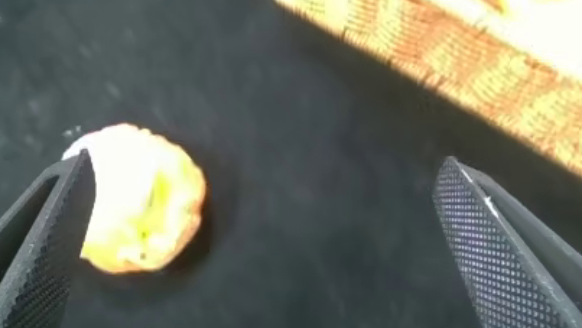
1. From where this photo was taken, how far away is the spot at pixel column 291, row 299? Answer in centimeters. Round it.
24 cm
2. The spot at pixel column 387, row 327 is how far from the camera? Answer in centimeters. Round it.
24 cm
3. Let me know whether the spot at pixel column 464, row 78 is farther from the camera than 20 cm. (yes/no)
yes
4. Identify the one closer to the camera: the spot at pixel column 556, row 58 or the spot at pixel column 149, row 0.
the spot at pixel column 556, row 58
5. Work out how far the spot at pixel column 415, row 149 is from the camera's viewpoint. Answer in centimeters. Round it.
27 cm
6. What's the z-distance of the spot at pixel column 494, row 140 from the camera? Answer in centimeters. Round it.
28 cm
